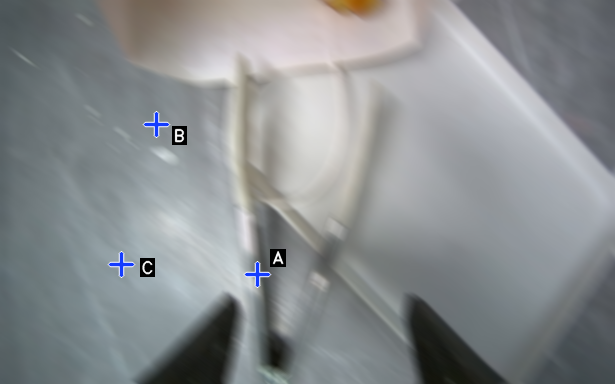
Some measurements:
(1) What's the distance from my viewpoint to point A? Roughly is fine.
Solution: The depth is 16 cm.
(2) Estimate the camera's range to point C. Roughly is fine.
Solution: Looks like 16 cm.
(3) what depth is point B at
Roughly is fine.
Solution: I'd estimate 17 cm.
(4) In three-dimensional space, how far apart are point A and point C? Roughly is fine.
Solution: Estimated: 10 cm.
